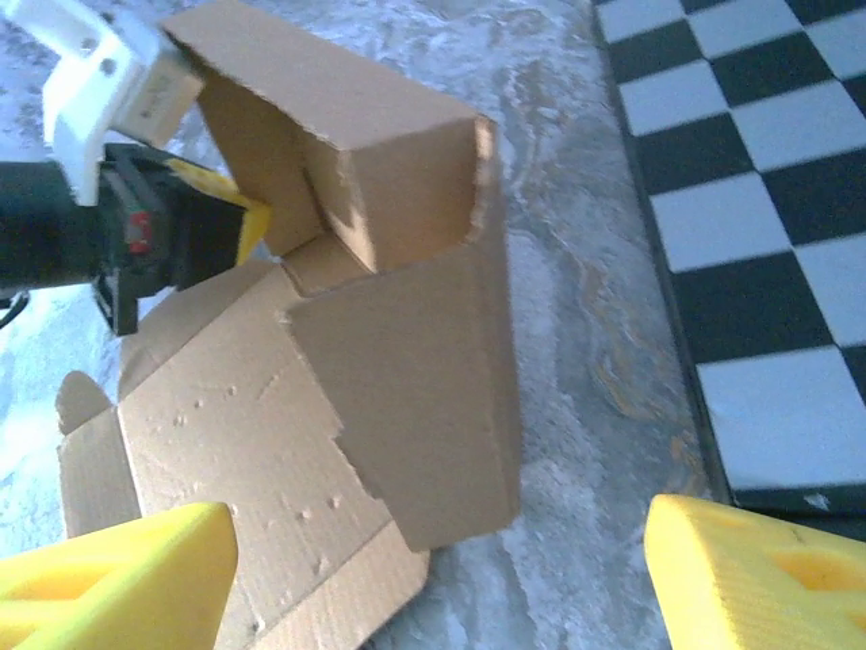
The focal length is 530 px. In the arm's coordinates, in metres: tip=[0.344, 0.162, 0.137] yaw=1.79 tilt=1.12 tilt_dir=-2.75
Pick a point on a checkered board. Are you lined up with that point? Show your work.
Checkered board: pixel (740, 94)
Spot straight below the gripper: (555, 620)
Error right in the image ≈ 0.118 m
Error up in the image ≈ 0.188 m
Image right, in the arm's axes = (cos(yaw), sin(yaw)) = (cos(1.79), sin(1.79)) = (-0.217, 0.976)
Image up, in the arm's axes = (-sin(yaw), cos(yaw)) = (-0.976, -0.217)
Move = error right × image right + error up × image up = 0.118 × (-0.217, 0.976) + 0.188 × (-0.976, -0.217) = (-0.209, 0.074) m
New position = tip + move = (0.344, 0.162) + (-0.209, 0.074) = (0.135, 0.236) m
Distance to move = √((-0.209)² + 0.074²) = 0.222 m
Lined up (within 0.02 m)? 0.222 ≥ 0.02, so no
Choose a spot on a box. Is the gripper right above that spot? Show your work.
Box: pixel (287, 409)
Spot straight below the gripper: (555, 620)
Error right in the image ≈ -0.124 m
Error up in the image ≈ 0.105 m
Image right, in the arm's axes = (cos(yaw), sin(yaw)) = (cos(1.79), sin(1.79)) = (-0.217, 0.976)
Image up, in the arm's axes = (-sin(yaw), cos(yaw)) = (-0.976, -0.217)
Move = error right × image right + error up × image up = -0.124 × (-0.217, 0.976) + 0.105 × (-0.976, -0.217) = (-0.076, -0.144) m
New position = tip + move = (0.344, 0.162) + (-0.076, -0.144) = (0.268, 0.018) m
Distance to move = √((-0.076)² + (-0.144)²) = 0.163 m
Lined up (within 0.02 m)? 0.163 ≥ 0.02, so no
